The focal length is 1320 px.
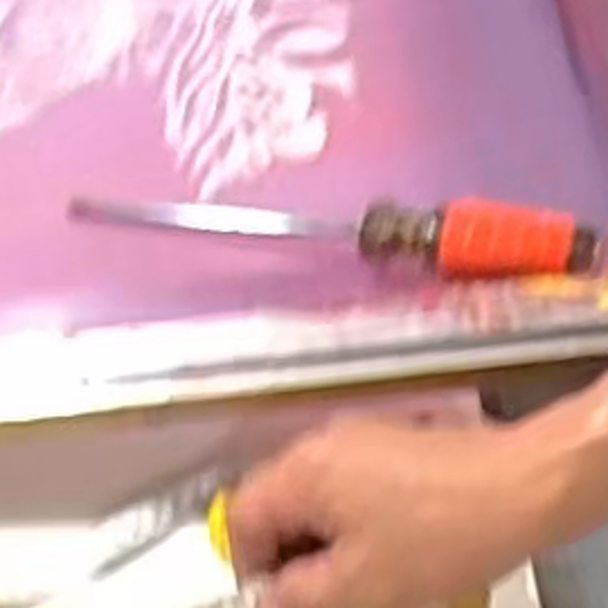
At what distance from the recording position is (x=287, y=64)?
2.286 feet

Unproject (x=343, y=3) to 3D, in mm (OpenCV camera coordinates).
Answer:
(22, -166, 723)

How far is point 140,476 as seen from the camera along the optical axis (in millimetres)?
578

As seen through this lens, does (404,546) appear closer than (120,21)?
Yes

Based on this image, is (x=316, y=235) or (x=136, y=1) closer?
(x=316, y=235)

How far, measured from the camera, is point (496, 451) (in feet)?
1.517

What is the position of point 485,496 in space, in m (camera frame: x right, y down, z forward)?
(0.061, 0.065, 0.453)

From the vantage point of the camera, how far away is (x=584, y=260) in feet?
1.893

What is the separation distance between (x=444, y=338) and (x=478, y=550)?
0.123 metres

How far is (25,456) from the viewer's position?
564mm

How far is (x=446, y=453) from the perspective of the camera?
0.471 metres

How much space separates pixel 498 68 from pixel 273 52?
0.118m

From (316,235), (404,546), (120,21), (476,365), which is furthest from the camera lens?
(120,21)

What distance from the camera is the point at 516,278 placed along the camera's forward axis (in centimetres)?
57.5

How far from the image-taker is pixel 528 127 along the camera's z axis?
2.175 feet

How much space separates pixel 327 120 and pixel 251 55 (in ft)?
0.213

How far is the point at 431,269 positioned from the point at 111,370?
0.493ft

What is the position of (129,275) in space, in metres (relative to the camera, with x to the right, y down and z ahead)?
(-0.084, -0.014, 0.628)

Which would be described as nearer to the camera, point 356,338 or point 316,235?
point 356,338

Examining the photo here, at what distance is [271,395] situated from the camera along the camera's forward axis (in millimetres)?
562

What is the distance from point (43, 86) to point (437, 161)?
22.0 cm

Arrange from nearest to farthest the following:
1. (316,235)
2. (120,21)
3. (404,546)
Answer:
(404,546) → (316,235) → (120,21)

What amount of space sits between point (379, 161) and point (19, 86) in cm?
20.5
